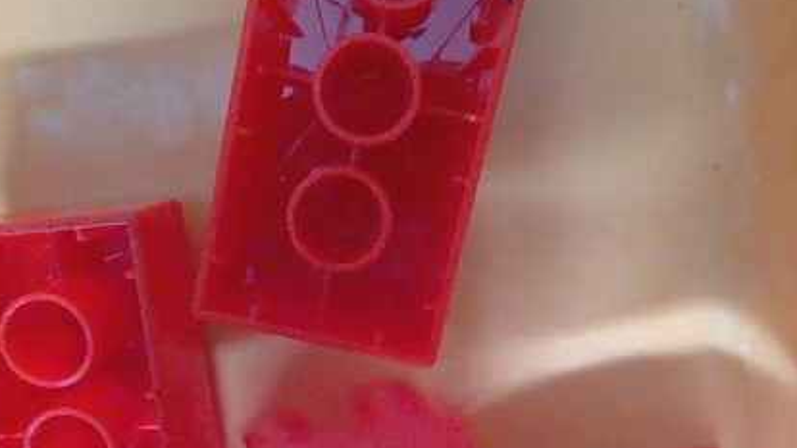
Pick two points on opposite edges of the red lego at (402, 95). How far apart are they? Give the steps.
Real size ≈ 3.1 cm
Edge pixels: (238, 63), (493, 114)
Apparent size = √((493 − 238)² + (114 − 63)²) = 260 px
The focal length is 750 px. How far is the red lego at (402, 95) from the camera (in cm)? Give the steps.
Depth = focal length × real size ÷ apparent size = 750 × 3.1 ÷ 260 = 8.9 cm
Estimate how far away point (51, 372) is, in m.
0.101
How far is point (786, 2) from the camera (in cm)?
10.3
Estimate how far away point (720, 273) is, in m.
0.117
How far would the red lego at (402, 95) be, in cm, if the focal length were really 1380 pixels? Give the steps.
Depth = focal length × real size ÷ apparent size = 1380 × 3.1 ÷ 260 = 16.5 cm
